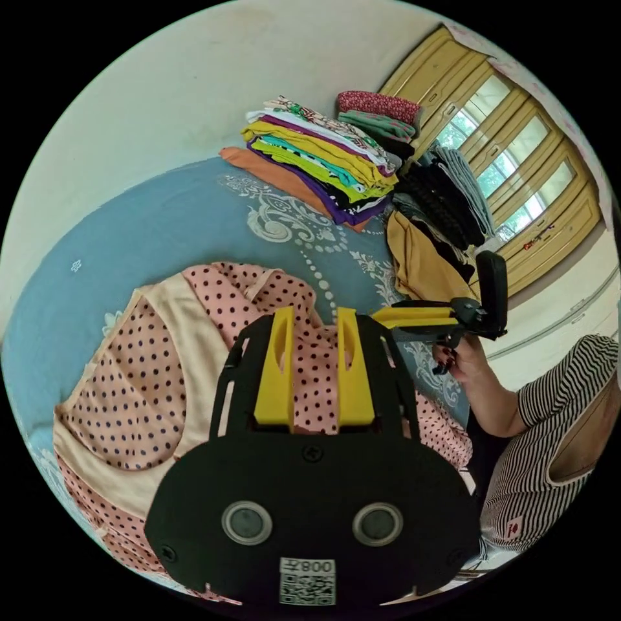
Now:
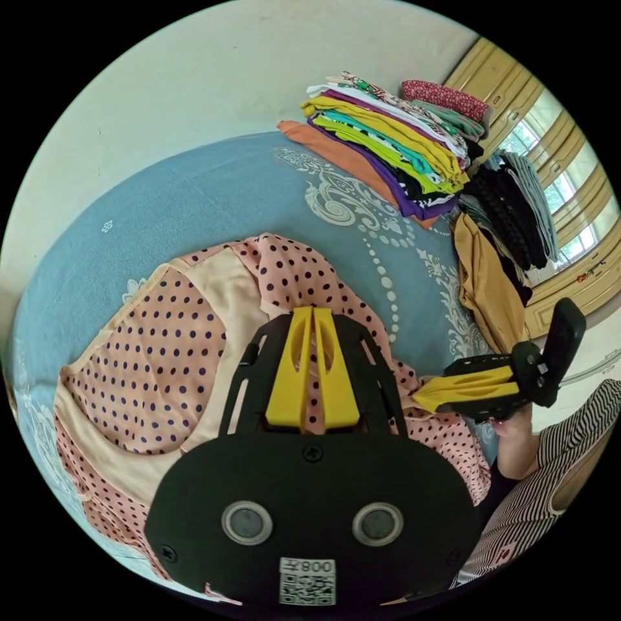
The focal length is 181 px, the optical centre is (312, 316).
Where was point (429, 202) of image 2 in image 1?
[358, 208]
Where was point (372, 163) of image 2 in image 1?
[305, 180]
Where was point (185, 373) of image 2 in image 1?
[168, 385]
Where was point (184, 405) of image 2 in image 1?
[172, 413]
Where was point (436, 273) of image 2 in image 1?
[370, 269]
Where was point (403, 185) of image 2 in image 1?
[333, 198]
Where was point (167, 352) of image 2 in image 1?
[148, 373]
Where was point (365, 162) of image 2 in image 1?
[299, 180]
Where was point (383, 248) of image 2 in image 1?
[319, 255]
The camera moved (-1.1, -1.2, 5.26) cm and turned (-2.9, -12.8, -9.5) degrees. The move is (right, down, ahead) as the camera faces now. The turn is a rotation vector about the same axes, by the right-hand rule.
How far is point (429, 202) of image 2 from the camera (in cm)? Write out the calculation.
Match in image 1: (358, 208)
Lens distortion: too large to triangulate
Estimated depth ≈ 32.4 cm
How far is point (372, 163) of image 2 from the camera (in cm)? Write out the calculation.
Match in image 1: (305, 180)
Lens distortion: too large to triangulate
Estimated depth ≈ 32.7 cm
